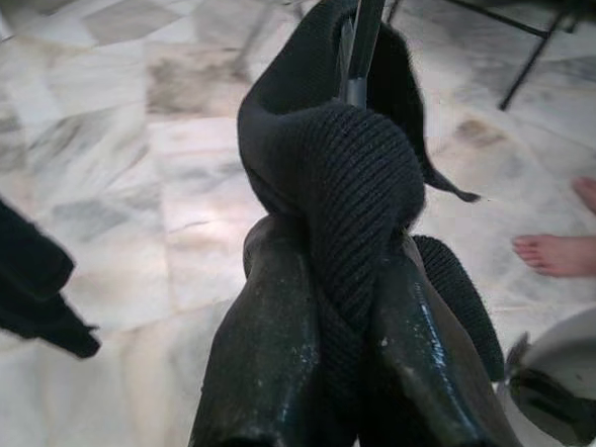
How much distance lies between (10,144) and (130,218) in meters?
0.453

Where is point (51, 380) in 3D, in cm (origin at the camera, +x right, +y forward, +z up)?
(-47.8, 77.2, -30.5)

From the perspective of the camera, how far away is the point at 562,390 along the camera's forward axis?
1.065 ft

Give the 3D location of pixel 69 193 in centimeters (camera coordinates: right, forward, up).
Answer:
(-56.3, 98.0, 7.3)

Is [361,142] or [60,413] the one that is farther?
[60,413]

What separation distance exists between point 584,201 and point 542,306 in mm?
289

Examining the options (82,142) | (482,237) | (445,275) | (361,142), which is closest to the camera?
(361,142)

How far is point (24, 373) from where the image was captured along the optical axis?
30.78 inches

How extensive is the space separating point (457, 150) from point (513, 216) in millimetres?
212

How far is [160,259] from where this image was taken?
0.884 metres

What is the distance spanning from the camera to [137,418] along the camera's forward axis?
0.733m

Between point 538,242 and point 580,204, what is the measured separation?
0.551 ft

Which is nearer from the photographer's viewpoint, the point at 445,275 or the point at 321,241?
the point at 321,241

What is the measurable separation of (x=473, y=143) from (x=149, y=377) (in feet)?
3.002

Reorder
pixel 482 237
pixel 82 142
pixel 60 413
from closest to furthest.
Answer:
pixel 60 413, pixel 482 237, pixel 82 142

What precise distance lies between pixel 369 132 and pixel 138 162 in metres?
1.059

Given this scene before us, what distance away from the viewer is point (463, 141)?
1019 mm

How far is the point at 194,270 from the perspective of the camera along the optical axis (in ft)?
2.855

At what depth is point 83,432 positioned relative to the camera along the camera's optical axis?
2.380 feet

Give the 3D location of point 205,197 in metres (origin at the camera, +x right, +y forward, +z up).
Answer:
(-0.220, 0.961, 0.061)

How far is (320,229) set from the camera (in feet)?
0.203

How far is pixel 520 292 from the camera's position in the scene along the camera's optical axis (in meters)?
0.833

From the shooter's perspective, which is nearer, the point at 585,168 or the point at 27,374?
the point at 27,374
